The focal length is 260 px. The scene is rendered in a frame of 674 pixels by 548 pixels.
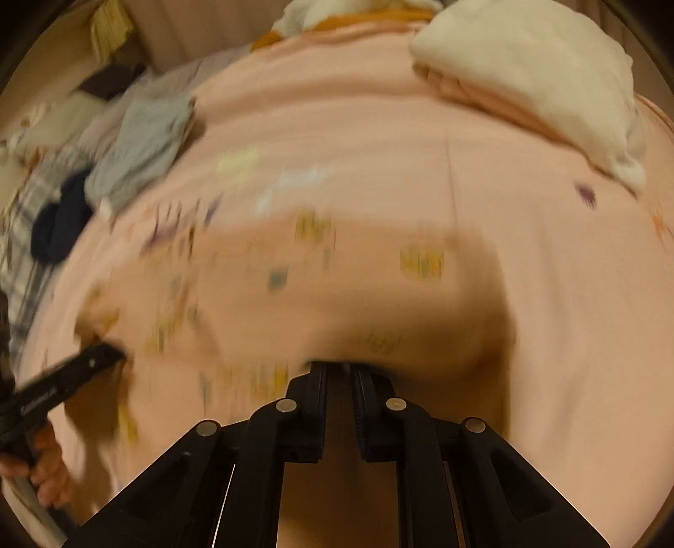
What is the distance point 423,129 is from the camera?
0.192 metres

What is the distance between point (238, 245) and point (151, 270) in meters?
0.098

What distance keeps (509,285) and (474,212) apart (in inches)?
2.08

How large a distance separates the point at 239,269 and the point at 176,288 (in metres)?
0.056

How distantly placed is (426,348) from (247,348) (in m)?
0.087

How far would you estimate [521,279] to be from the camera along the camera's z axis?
113mm

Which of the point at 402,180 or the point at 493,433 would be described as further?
the point at 402,180

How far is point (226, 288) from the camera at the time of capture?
15.0cm

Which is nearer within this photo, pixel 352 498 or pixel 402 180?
pixel 352 498

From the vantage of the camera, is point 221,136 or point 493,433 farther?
point 221,136

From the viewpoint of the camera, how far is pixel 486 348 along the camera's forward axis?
10.2cm

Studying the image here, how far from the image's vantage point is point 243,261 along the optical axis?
0.159 metres

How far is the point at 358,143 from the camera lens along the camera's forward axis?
202 mm

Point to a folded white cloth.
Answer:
(543,80)

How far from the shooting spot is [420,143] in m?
0.182

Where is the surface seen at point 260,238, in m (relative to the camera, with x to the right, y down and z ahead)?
(-0.050, -0.035, 0.167)

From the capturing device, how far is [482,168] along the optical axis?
0.153m

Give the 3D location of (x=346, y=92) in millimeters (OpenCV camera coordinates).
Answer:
(13, -245, 254)
